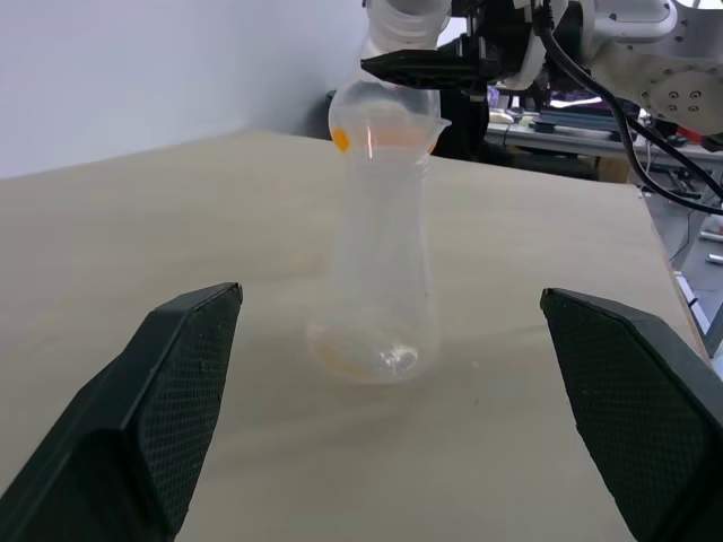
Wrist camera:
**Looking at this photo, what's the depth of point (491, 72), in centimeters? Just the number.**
26.2

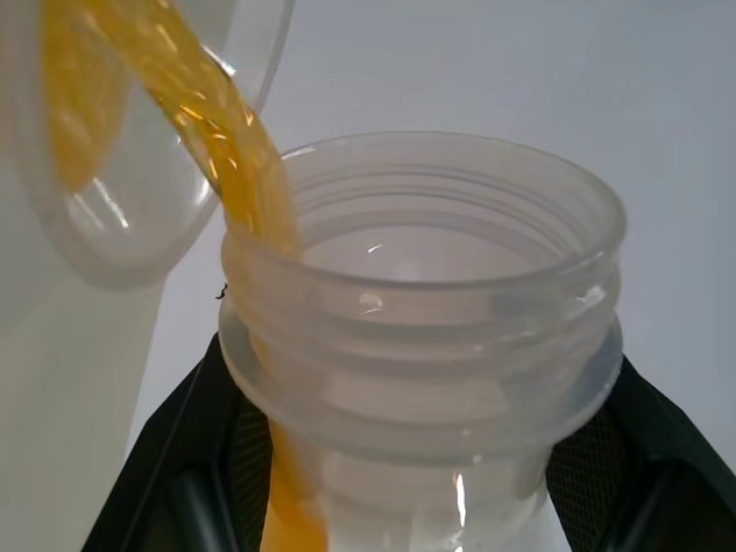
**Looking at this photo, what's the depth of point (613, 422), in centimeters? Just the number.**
6.7

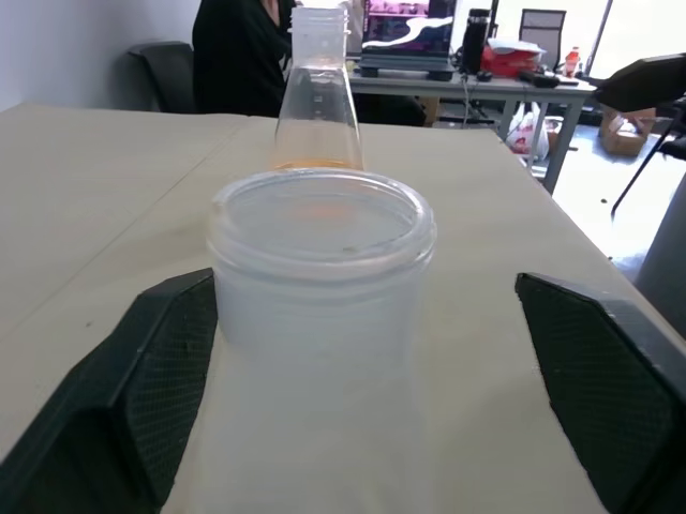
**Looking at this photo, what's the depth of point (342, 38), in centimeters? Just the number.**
24.1

